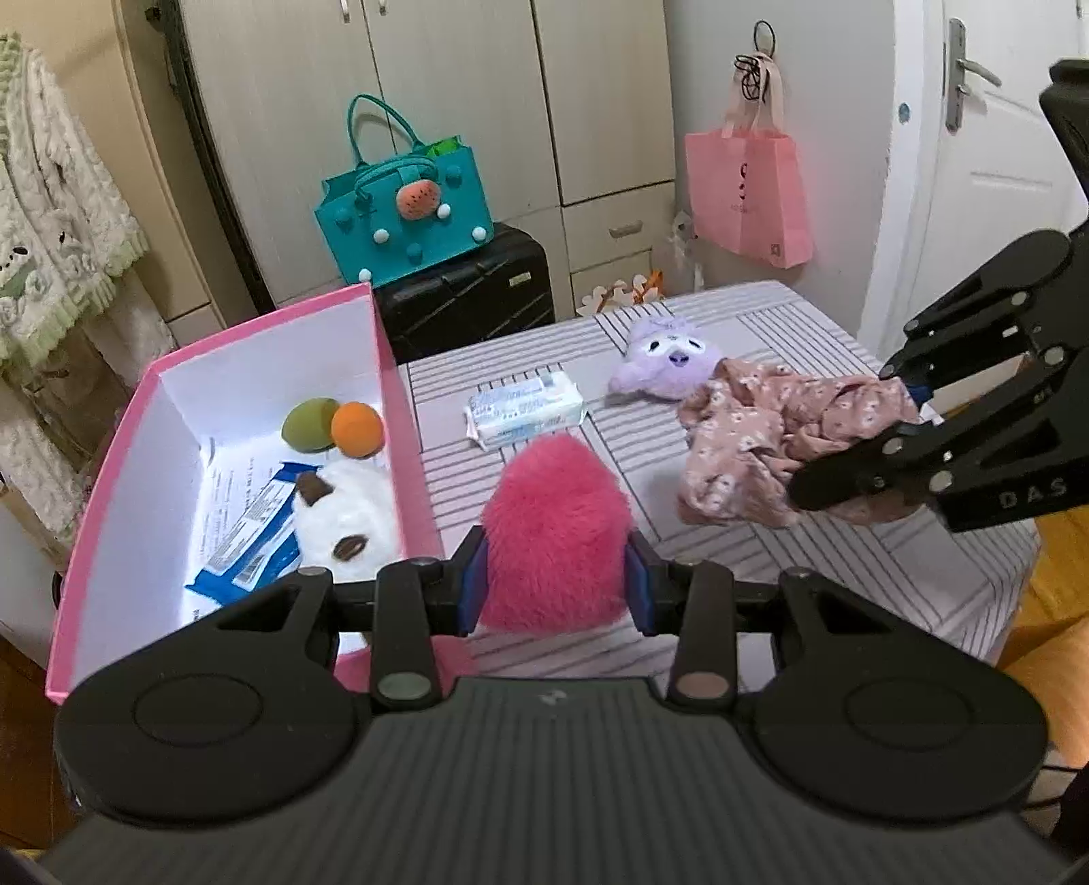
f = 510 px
> If a fog effect that thickens with distance were added to this image, which of the red puff at <557, 517> or the white plush at <361, 505> would stay more clearly visible?
the red puff
> If a flashlight at the white plush at <361, 505> were aimed straight at the red puff at <557, 517>, which way across the photo would its beam point, right or left?
right
> Tapping the red puff at <557, 517> on its left side as the camera sees it: will that move the red puff at <557, 517> away from the white plush at <361, 505>?
yes
> First claim: the red puff at <557, 517> is not nearer the camera than the white plush at <361, 505>. Second claim: the white plush at <361, 505> is not nearer the camera than the red puff at <557, 517>. Which is mistaken, the second claim or the first claim?
the first claim
